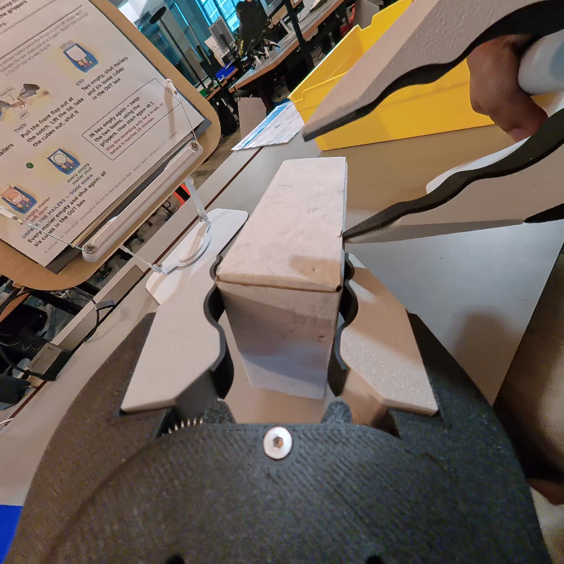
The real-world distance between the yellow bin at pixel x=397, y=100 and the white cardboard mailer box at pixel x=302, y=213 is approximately 28.1 cm.
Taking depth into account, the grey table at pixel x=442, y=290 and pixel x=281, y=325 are 15.1 cm apart.
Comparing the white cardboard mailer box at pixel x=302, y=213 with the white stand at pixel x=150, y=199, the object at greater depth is the white stand.
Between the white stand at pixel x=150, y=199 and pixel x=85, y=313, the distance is 45.3 cm.
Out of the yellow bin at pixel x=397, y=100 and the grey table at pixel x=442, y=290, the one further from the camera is the yellow bin.
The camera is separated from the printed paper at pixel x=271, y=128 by 68.3 cm.
